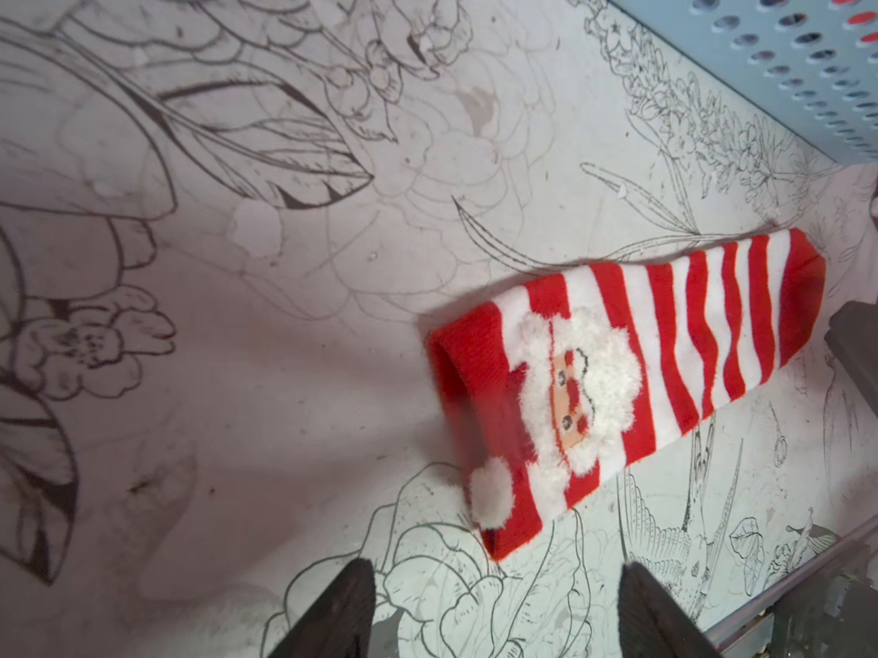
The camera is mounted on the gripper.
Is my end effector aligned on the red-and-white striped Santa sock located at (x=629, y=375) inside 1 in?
no
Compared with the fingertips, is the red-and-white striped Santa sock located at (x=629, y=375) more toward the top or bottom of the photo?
top
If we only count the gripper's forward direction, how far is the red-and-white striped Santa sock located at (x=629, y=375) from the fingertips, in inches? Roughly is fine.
3
